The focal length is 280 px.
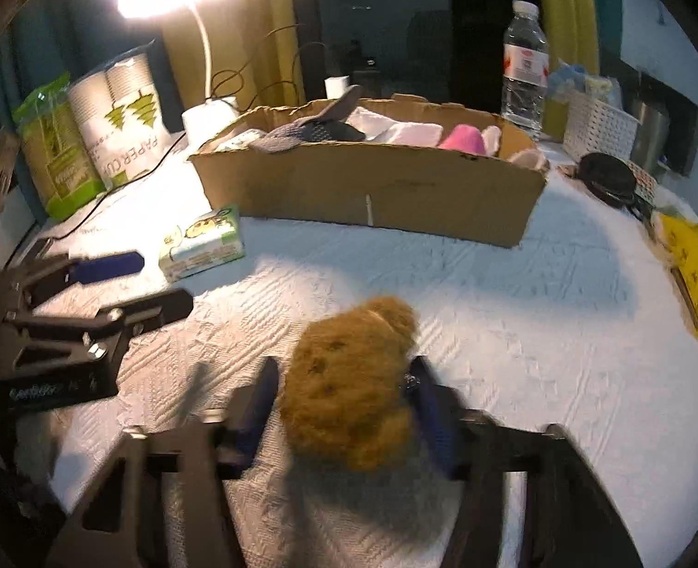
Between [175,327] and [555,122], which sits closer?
[175,327]

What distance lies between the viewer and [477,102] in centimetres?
68.0

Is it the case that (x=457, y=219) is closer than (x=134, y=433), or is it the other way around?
(x=134, y=433)

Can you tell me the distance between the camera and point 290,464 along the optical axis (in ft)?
0.334

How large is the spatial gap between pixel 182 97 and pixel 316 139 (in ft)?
1.686

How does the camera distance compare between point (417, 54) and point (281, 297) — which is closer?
point (281, 297)

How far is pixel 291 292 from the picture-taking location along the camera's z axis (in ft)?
0.551

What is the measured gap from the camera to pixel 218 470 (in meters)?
0.055

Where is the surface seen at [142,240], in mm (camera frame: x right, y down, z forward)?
(-201, -43, 222)

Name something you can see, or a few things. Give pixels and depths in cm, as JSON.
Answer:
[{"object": "brown teddy bear", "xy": [351, 381], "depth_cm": 9.0}, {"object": "white tablecloth", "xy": [508, 317], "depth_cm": 14.3}, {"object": "cardboard box", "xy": [370, 188], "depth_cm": 17.2}]

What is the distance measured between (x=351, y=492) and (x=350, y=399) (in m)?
0.047

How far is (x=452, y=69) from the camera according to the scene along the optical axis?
0.627 metres

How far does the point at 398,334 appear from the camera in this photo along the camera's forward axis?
0.106 m

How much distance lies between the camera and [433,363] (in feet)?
0.429

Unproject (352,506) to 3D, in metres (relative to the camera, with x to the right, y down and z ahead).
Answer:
(0.002, 0.089, 0.088)

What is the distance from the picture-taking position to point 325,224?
211mm

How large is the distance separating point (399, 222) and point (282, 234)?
86mm

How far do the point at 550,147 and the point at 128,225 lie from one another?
1.991 ft
